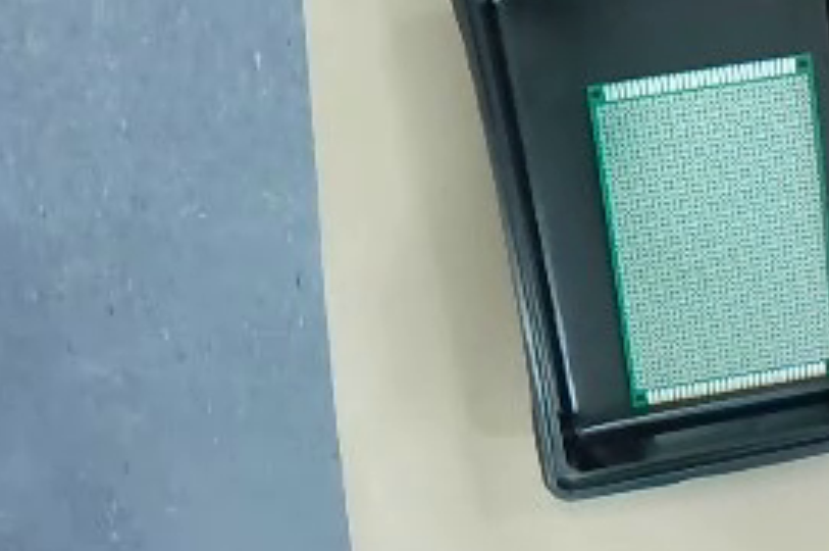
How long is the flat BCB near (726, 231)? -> My estimate is 11.9 centimetres.
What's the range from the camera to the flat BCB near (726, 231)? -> I'd estimate 38.6 centimetres.
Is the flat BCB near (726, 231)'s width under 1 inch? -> no
